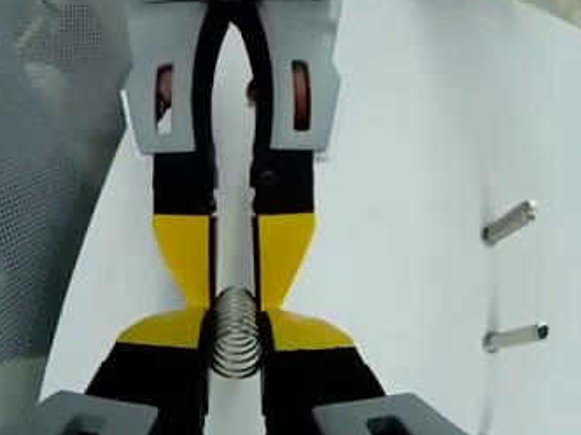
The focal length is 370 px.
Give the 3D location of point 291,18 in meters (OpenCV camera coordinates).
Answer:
(0.002, -0.073, 0.123)

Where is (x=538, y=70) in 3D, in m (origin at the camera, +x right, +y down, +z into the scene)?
(0.329, -0.165, 0.374)

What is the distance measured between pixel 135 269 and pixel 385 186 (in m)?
0.189

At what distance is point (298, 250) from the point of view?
0.134m

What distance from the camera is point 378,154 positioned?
0.288 meters

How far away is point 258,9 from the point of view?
121 mm

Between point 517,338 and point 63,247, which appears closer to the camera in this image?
point 517,338

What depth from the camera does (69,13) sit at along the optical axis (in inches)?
8.42

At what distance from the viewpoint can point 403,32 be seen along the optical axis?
35.4 centimetres

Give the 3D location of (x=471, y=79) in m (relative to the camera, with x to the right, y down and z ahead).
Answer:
(0.198, -0.135, 0.342)

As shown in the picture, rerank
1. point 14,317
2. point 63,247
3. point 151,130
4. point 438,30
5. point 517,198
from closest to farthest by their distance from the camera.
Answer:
point 151,130
point 14,317
point 63,247
point 517,198
point 438,30

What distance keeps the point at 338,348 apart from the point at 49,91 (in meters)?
0.256

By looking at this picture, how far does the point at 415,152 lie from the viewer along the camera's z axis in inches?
11.55

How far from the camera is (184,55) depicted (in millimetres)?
121

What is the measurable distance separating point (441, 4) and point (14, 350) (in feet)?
1.874

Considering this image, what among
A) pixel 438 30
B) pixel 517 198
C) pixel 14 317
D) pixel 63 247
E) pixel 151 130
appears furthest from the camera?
pixel 438 30

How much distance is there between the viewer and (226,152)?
0.269m

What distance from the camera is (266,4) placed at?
0.121 m

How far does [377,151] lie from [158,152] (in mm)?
204

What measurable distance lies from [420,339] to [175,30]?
235 mm

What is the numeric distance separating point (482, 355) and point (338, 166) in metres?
0.184

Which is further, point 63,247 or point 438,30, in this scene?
point 438,30
